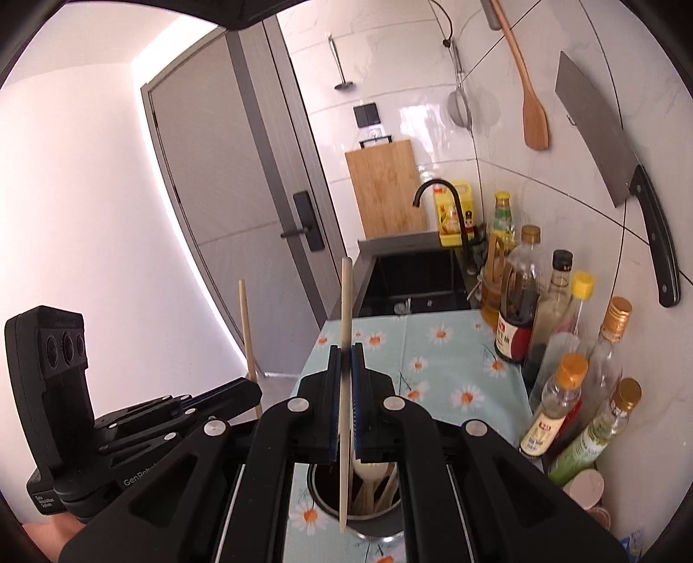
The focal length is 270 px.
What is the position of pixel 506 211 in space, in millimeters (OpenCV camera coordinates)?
(371, -175, 509)

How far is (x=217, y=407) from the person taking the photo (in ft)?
0.432

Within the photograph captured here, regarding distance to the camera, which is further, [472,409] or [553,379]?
[472,409]

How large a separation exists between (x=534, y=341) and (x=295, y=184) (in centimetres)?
103.0

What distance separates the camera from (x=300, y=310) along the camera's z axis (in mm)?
1425

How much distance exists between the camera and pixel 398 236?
103.6 cm

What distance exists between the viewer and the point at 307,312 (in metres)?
1.420

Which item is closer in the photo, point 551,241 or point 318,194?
point 551,241

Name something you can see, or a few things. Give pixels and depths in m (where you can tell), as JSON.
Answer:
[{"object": "white spoon", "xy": [368, 469], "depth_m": 0.220}, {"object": "daisy-print cloth", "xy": [441, 346], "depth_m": 0.531}, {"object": "cleaver", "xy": [607, 151]}, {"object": "black sink", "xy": [415, 282], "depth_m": 1.040}]

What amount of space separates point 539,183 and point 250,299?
1.452m

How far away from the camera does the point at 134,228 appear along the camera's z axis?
105.3 cm

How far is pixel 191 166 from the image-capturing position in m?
1.105

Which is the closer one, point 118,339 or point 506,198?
point 506,198

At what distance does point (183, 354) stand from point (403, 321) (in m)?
1.319

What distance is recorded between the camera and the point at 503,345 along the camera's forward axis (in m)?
0.429

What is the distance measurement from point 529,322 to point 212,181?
136.5cm

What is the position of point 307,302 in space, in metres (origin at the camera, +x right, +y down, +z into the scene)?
(-0.190, 0.077, 1.385)

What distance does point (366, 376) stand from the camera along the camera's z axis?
0.096 m
